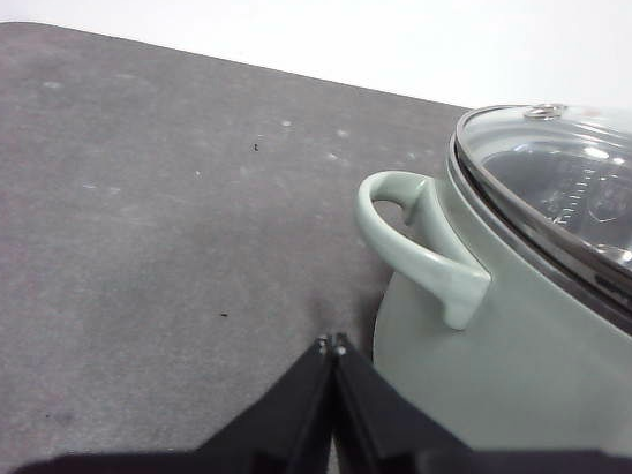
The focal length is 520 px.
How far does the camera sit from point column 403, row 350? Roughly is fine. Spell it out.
two hundred forty-four millimetres
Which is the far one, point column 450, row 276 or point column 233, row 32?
point column 233, row 32
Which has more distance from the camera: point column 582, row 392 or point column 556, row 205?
point column 556, row 205
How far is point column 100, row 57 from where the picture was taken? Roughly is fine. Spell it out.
six hundred thirty-one millimetres
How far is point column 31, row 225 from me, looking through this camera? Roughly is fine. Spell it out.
three hundred forty-three millimetres
